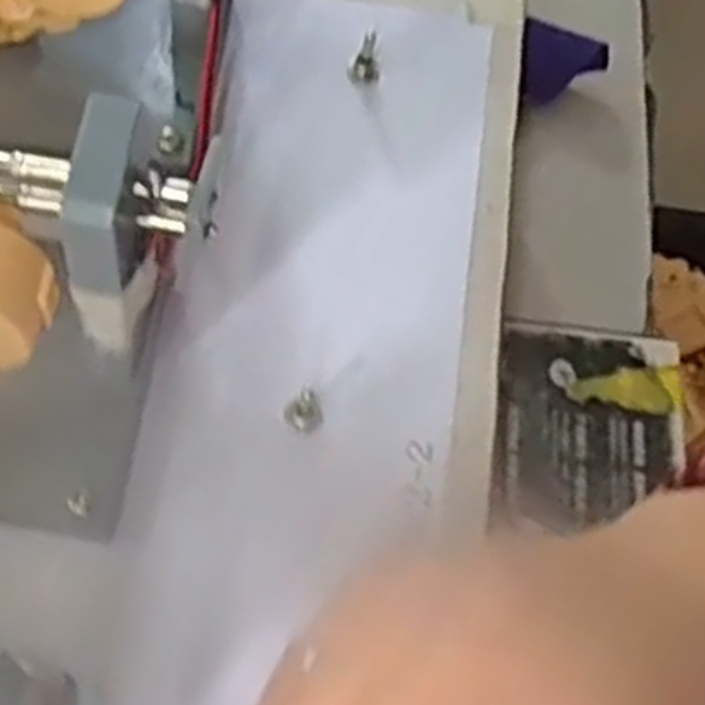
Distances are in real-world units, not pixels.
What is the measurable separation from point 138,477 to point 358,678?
86 millimetres

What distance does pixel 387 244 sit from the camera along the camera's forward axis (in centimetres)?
28.8

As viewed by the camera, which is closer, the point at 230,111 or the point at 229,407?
the point at 229,407

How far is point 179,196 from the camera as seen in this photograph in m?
0.206

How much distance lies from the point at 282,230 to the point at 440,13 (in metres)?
0.085

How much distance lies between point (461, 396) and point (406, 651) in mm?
96

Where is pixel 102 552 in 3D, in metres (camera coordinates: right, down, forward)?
(-0.055, 0.044, 0.248)

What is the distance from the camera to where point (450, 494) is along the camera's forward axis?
264 mm

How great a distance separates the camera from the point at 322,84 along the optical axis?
0.311m

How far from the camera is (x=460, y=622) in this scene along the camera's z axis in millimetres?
189

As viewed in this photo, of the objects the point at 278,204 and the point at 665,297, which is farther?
the point at 665,297

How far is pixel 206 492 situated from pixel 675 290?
0.878 metres

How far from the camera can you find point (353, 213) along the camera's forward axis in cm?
29.2

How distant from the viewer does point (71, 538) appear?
249 millimetres

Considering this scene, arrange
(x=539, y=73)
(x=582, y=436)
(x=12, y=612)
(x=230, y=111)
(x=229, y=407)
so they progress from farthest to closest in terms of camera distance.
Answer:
(x=539, y=73), (x=582, y=436), (x=230, y=111), (x=229, y=407), (x=12, y=612)

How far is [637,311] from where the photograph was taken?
1.225 ft

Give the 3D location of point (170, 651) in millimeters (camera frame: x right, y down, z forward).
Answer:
(-39, 63, 239)

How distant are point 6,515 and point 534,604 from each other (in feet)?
0.401

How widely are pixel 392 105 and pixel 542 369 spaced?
0.334ft

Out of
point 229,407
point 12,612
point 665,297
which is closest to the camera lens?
point 12,612

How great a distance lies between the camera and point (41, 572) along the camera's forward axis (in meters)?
0.245

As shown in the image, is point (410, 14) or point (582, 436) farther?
point (582, 436)

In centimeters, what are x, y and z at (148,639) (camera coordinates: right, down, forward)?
(-4.4, 6.1, 23.9)
